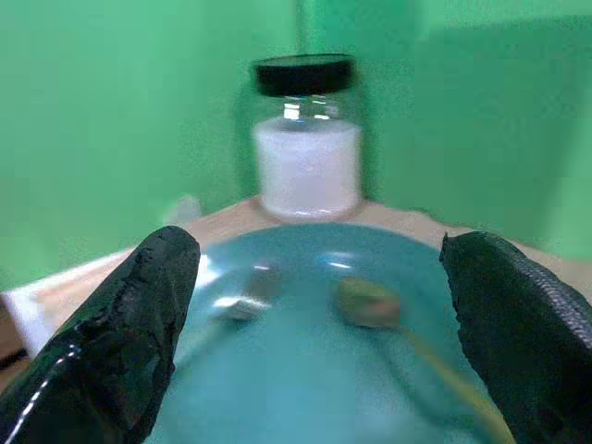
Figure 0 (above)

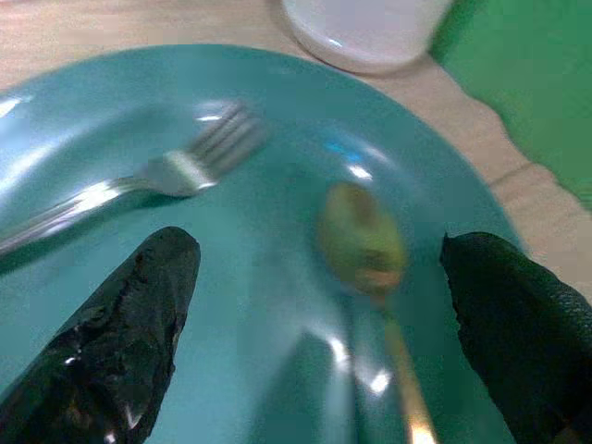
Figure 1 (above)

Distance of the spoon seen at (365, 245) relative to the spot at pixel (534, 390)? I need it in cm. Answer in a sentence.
The real-world distance between the spot at pixel (534, 390) and the spoon seen at (365, 245) is approximately 9.0 cm.
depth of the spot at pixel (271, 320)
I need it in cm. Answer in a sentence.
The scene depth at the spot at pixel (271, 320) is 14.0 cm.
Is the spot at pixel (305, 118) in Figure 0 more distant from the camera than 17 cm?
Yes
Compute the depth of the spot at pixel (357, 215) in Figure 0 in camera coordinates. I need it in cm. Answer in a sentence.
The camera sees the spot at pixel (357, 215) in Figure 0 at a depth of 38.4 cm.
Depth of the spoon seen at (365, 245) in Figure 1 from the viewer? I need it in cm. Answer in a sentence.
The photo places the spoon seen at (365, 245) in Figure 1 at a depth of 15.6 cm.
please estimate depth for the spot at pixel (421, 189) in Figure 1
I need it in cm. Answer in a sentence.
Looking through the camera, the spot at pixel (421, 189) in Figure 1 is about 16.8 cm away.
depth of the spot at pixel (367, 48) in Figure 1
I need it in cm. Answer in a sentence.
The spot at pixel (367, 48) in Figure 1 has a depth from the camera of 21.9 cm.
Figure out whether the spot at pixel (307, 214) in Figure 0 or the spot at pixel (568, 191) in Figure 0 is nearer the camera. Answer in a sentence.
For the spot at pixel (568, 191) in Figure 0 versus the spot at pixel (307, 214) in Figure 0, closer to the camera is the spot at pixel (568, 191) in Figure 0.
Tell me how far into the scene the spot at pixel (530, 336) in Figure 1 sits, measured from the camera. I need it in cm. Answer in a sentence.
The depth of the spot at pixel (530, 336) in Figure 1 is 7.1 cm.
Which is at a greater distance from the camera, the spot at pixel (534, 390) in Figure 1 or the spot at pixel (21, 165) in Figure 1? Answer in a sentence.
Looking at the spot at pixel (534, 390) in Figure 1 and the spot at pixel (21, 165) in Figure 1, the one further back is the spot at pixel (21, 165) in Figure 1.
